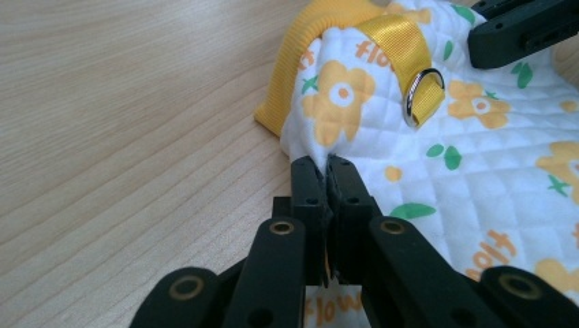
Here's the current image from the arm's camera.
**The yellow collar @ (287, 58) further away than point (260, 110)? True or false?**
False.

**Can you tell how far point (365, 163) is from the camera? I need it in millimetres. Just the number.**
101

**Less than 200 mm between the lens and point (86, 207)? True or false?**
True.

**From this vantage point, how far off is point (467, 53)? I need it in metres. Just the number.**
0.128

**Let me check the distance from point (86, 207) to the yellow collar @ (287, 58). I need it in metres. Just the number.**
0.102

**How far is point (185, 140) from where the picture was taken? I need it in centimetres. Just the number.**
14.4

